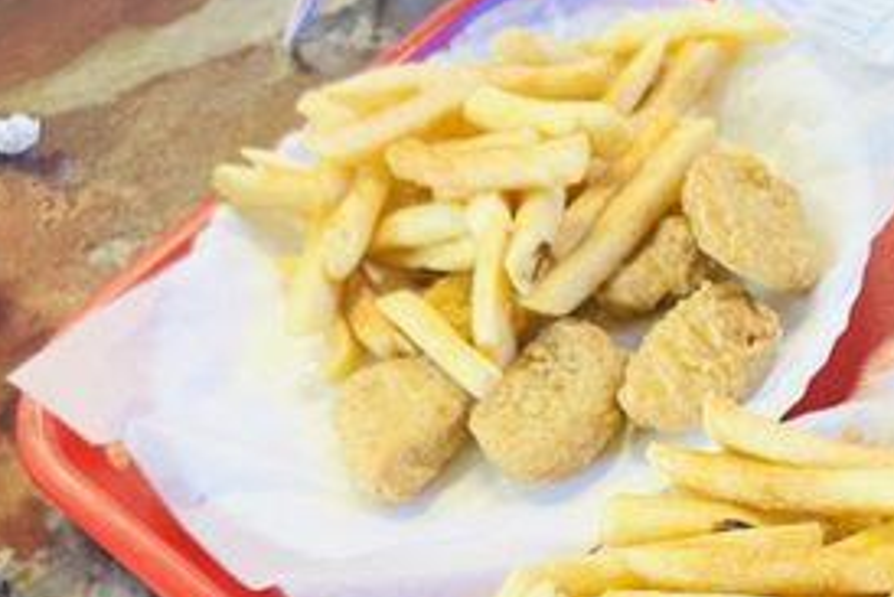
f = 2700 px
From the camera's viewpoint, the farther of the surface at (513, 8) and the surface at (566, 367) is the surface at (513, 8).
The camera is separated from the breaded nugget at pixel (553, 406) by 63.7 centimetres.
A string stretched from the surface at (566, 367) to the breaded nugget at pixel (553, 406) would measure 1.3 centimetres.
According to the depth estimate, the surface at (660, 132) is 67.5 centimetres from the camera.
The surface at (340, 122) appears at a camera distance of 67.2 centimetres.
